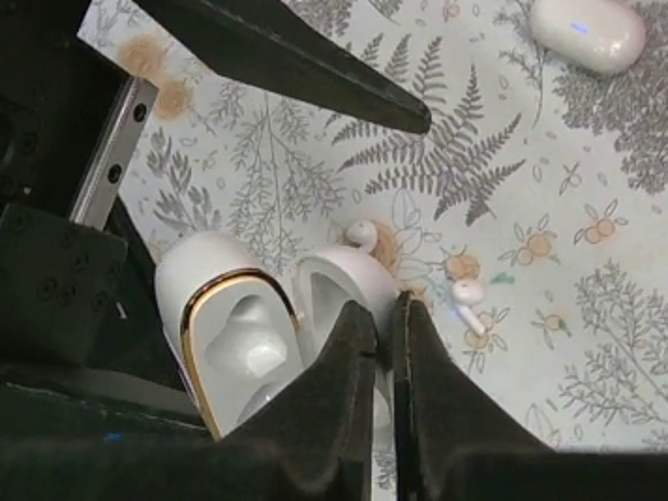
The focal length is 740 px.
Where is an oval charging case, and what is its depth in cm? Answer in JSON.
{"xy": [237, 334], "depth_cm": 14.5}
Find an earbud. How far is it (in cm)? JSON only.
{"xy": [466, 291], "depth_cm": 39.7}
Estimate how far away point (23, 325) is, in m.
0.191
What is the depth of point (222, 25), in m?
0.180
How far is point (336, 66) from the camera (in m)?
0.187
